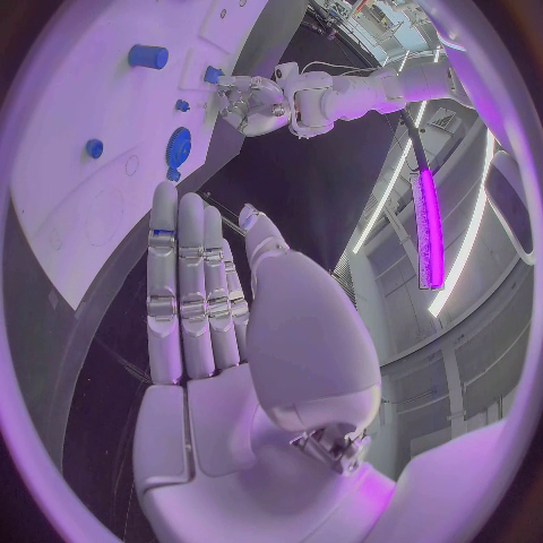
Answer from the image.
range to point (319, 205) (cm) = 109
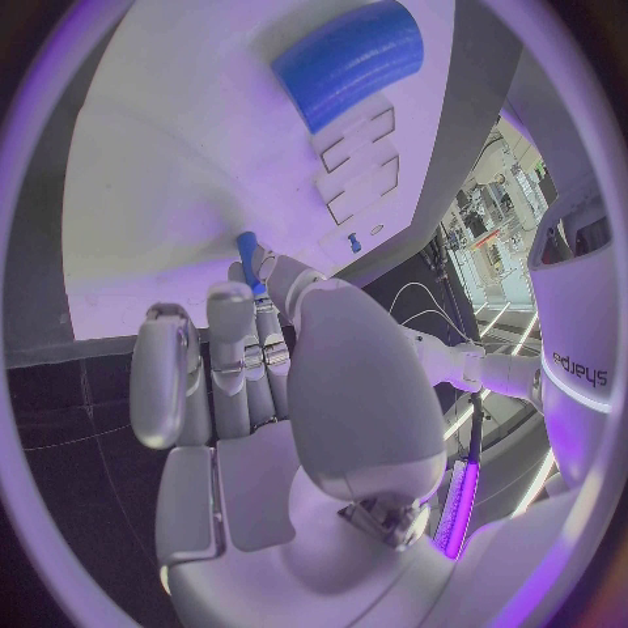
range to point (189, 143) (cm) = 6
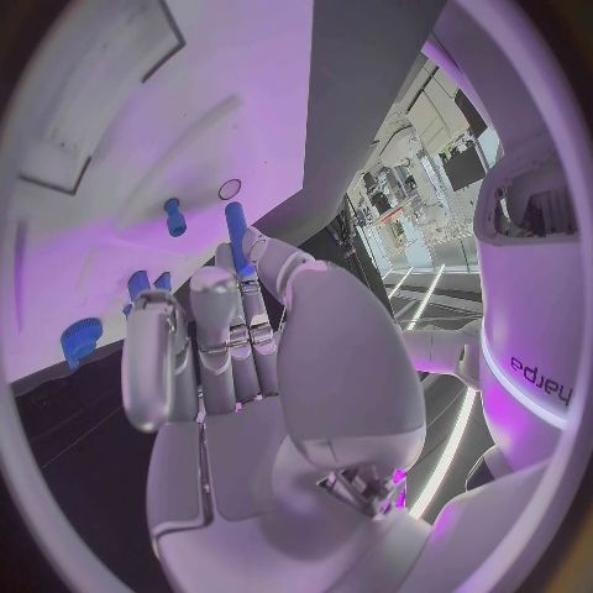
range to point (211, 137) (cm) = 8
